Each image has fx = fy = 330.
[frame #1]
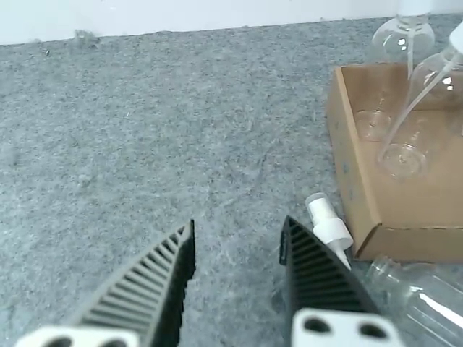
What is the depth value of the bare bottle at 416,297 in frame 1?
8.2 inches
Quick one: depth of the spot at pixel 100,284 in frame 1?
9.0 inches
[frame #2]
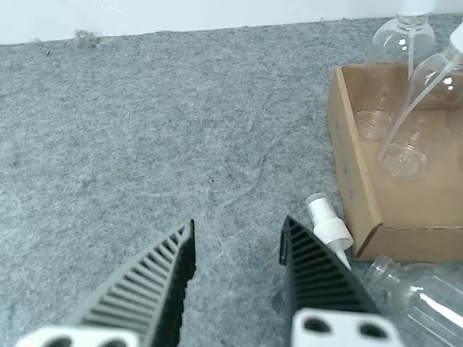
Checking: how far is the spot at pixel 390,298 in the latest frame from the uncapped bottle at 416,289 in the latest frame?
0.7 inches
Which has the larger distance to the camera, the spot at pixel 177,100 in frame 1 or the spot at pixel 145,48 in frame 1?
the spot at pixel 145,48 in frame 1
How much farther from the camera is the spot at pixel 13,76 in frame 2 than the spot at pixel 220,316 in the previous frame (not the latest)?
7.2 inches
